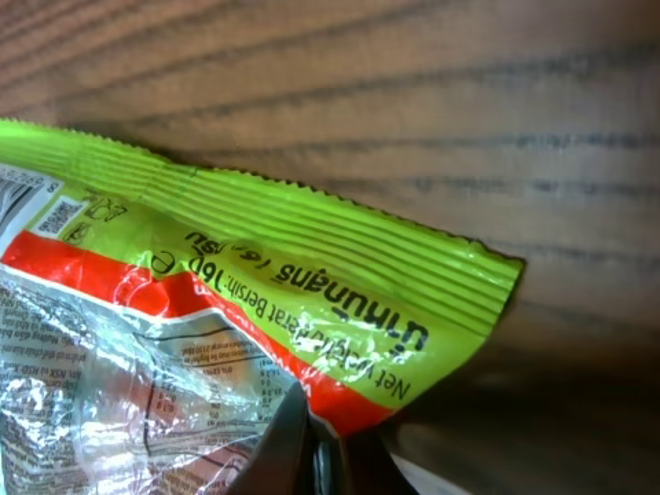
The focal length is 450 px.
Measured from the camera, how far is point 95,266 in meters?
0.101

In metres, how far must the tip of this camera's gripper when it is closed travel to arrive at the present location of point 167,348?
0.037

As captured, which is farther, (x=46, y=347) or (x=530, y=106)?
(x=46, y=347)

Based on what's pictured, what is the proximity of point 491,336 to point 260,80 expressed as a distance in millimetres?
63

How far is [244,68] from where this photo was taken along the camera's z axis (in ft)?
0.285

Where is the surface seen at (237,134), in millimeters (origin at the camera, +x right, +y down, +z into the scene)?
(-19, -24, 93)

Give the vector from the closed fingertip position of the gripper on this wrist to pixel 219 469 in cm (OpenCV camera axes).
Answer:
(-2.4, 1.7, 0.7)

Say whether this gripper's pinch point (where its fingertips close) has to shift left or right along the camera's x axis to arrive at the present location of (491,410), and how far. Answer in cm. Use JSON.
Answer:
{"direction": "right", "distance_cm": 2.9}

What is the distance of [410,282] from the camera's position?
0.074 m

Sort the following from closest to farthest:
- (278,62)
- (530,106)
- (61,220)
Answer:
(530,106) → (278,62) → (61,220)

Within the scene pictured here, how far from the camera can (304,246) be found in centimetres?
8.4

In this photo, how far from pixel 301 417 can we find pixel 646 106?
6.8 centimetres

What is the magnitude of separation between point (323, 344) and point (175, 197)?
0.050 m

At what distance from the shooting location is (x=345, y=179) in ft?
0.264

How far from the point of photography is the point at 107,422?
0.112m

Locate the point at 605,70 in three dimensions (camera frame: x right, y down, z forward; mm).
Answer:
(34, -22, 55)

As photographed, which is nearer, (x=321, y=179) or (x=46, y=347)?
(x=321, y=179)

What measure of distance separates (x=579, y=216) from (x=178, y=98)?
0.276 feet

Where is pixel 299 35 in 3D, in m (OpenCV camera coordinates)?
(-0.005, -0.038, 0.078)

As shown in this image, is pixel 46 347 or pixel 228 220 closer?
pixel 228 220

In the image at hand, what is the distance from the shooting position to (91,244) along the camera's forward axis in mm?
103

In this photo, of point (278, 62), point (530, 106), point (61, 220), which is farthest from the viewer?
point (61, 220)

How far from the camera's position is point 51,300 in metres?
0.113

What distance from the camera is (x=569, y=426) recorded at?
70 mm

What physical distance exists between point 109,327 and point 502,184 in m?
0.092

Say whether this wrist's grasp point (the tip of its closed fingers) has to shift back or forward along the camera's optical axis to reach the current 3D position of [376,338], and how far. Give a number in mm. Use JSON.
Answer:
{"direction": "back", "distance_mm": 22}

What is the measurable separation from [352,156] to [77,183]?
77mm
